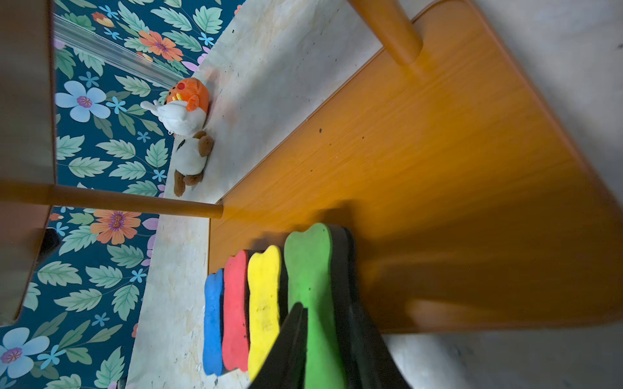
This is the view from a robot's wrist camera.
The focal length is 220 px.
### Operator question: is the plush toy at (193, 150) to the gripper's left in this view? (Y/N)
Y

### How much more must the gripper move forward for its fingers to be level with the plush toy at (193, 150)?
265 millimeters

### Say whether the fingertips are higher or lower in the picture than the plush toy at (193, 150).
lower

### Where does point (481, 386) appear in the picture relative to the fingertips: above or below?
below

